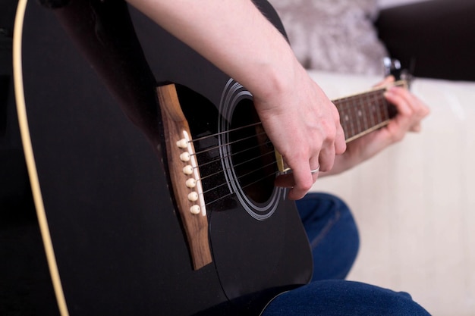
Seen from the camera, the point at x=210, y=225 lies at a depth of 71.3 cm.
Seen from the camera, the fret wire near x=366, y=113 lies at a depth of 98.4 cm.
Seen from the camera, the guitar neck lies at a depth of 98.1 cm.
